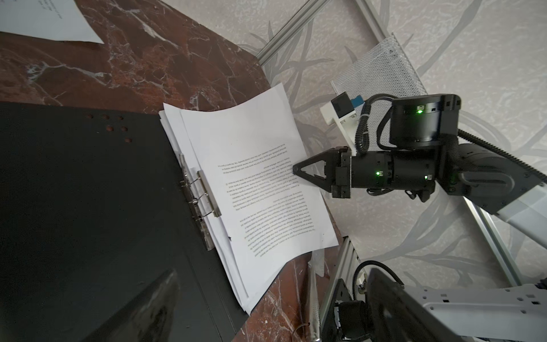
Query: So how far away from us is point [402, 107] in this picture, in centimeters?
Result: 25.2
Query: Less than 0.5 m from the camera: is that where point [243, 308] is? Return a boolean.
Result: true
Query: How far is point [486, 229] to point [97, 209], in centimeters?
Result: 81.7
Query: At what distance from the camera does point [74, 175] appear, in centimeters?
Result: 18.7
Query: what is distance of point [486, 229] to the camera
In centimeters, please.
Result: 50.9
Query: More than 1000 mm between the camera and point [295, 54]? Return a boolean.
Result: false
